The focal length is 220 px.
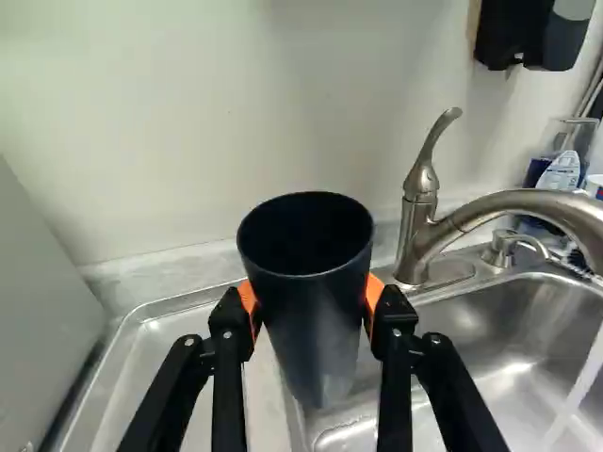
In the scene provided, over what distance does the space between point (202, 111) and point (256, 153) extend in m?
0.088

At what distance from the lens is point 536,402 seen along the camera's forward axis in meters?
0.397

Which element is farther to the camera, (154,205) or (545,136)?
(545,136)

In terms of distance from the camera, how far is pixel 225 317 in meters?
0.121

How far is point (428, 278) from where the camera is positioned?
0.379 m

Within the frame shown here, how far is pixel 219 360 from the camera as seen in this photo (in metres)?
0.109

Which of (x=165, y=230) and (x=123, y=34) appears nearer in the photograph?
(x=123, y=34)

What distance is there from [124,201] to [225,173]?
0.152 metres

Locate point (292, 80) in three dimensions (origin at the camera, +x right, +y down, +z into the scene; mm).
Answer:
(-24, -212, 313)

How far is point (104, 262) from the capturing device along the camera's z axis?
360mm

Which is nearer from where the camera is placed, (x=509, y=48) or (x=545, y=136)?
(x=509, y=48)

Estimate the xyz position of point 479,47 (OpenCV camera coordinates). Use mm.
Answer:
(265, -292, 346)

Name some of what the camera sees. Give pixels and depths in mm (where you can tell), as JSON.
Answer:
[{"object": "metal tray", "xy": [141, 353], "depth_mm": 321}, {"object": "dark cup", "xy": [312, 321]}]

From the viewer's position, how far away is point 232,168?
34.8 centimetres

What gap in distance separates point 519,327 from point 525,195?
0.373 m

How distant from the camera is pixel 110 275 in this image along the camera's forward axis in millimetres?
349

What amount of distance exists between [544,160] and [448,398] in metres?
0.555

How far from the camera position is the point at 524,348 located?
439 millimetres
